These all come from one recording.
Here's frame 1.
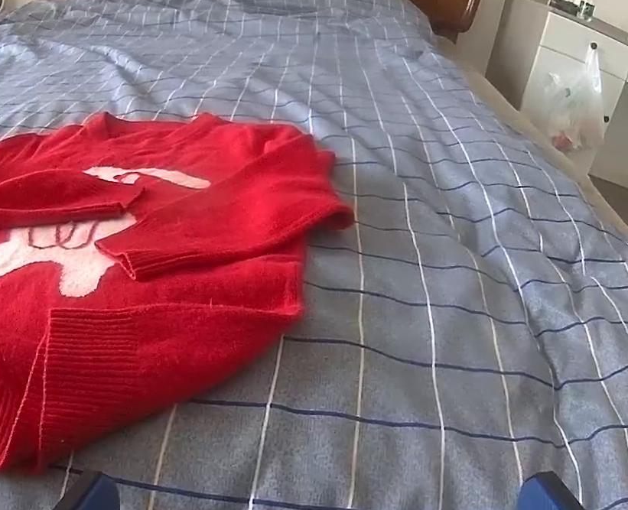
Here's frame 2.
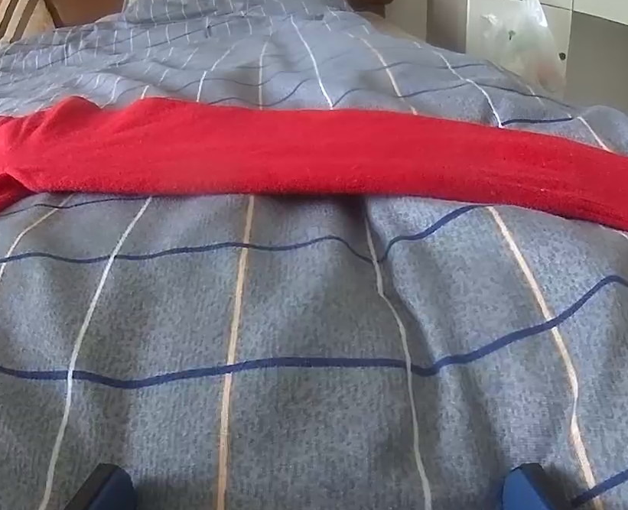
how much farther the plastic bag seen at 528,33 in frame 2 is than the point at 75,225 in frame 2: 1170 mm
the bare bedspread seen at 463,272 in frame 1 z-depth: 363 mm
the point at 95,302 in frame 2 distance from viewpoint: 140 mm
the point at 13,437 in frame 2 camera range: 96 mm
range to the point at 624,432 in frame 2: 87 mm
